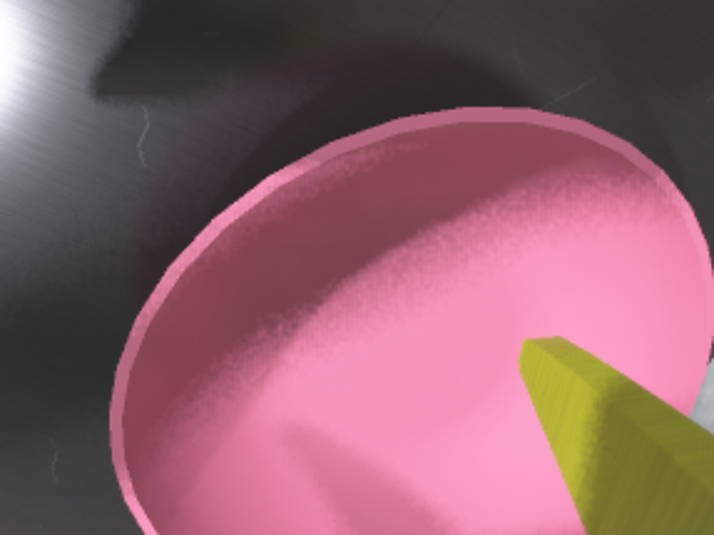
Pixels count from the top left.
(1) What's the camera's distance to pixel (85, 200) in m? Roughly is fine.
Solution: 0.18 metres
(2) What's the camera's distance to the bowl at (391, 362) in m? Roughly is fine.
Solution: 0.22 metres
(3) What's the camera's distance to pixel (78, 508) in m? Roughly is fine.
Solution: 0.23 metres
